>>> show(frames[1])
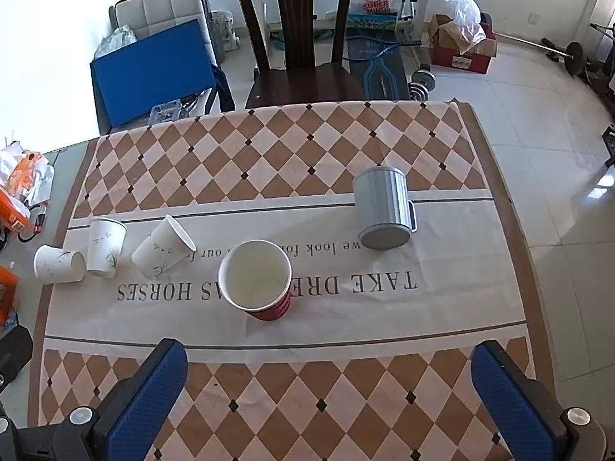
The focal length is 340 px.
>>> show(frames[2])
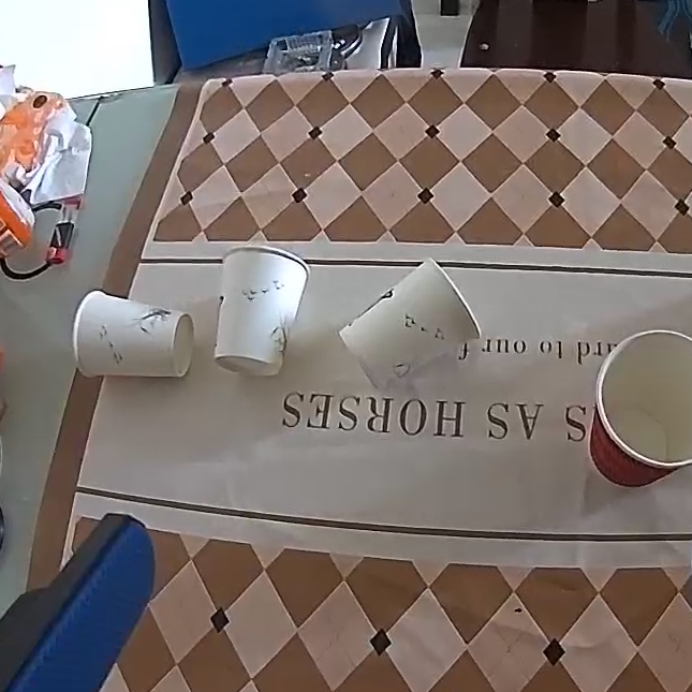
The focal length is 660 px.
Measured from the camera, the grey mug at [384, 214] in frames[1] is 19 in away.
